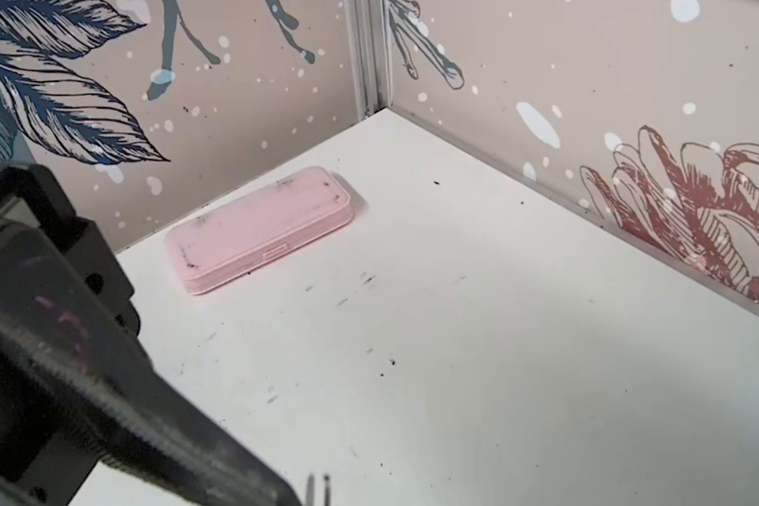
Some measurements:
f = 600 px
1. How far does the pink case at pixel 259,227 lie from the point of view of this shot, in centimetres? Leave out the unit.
65.8
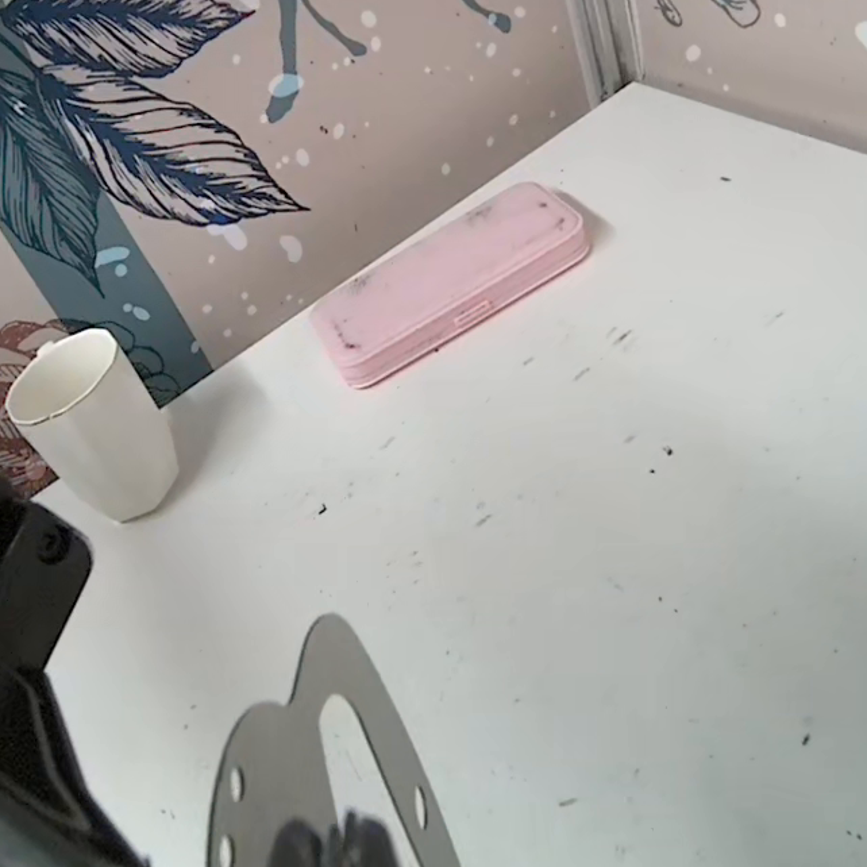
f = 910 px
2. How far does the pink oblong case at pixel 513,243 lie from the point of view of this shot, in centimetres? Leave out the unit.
66.2
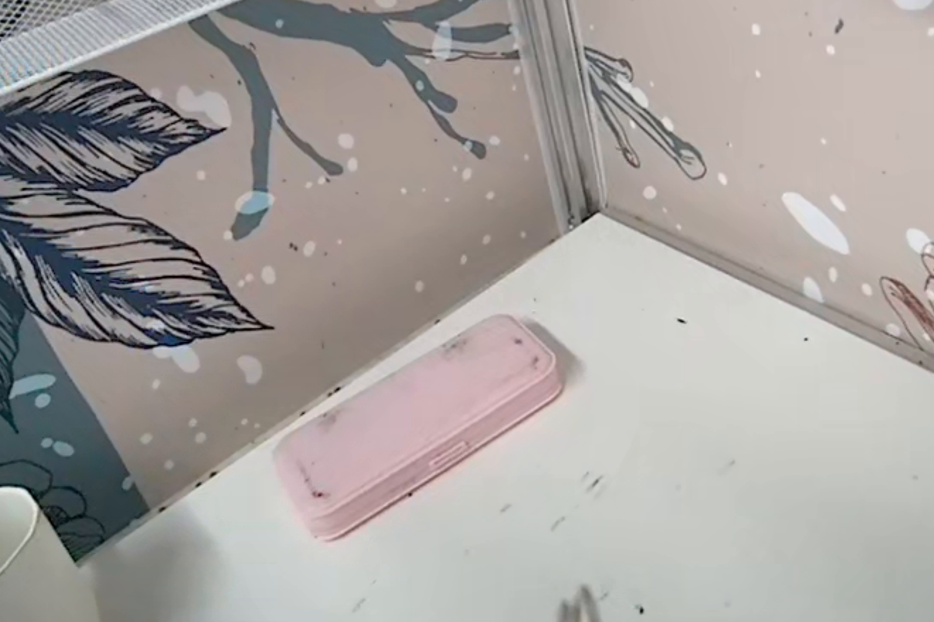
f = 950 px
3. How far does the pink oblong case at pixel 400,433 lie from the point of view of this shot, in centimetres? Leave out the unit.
67.1
